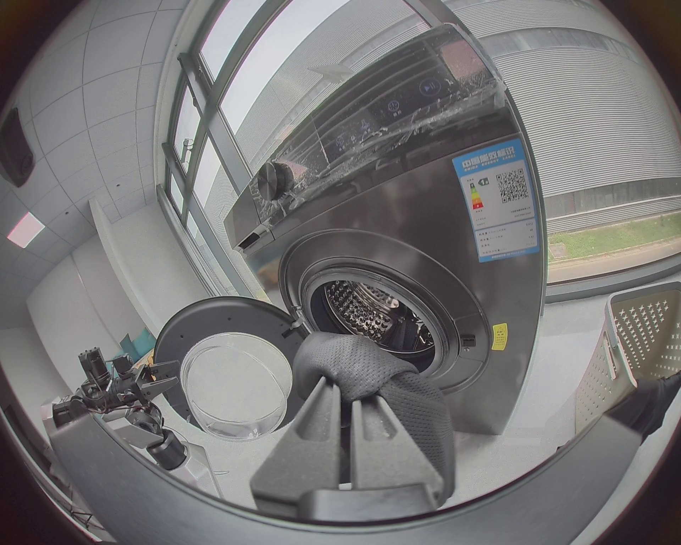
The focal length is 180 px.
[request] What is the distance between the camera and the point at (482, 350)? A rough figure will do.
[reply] The point at (482, 350) sits about 23 centimeters away.
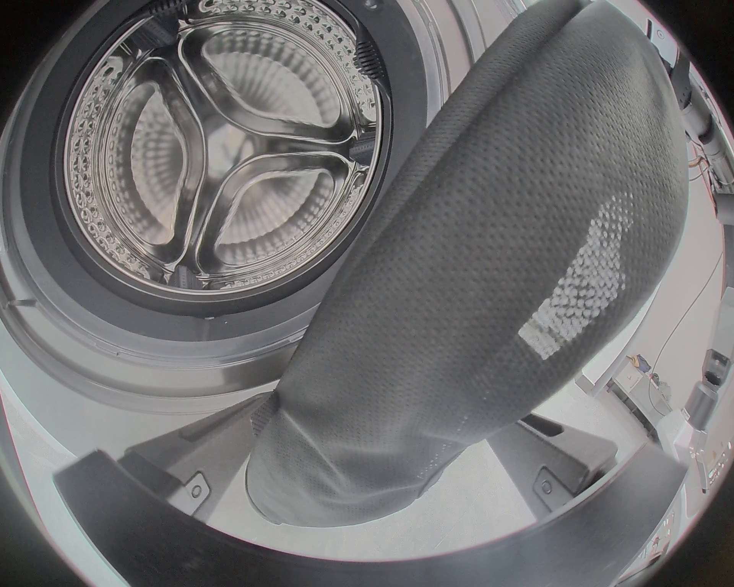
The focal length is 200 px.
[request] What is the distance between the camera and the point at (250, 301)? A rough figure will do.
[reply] The point at (250, 301) sits about 19 centimeters away.
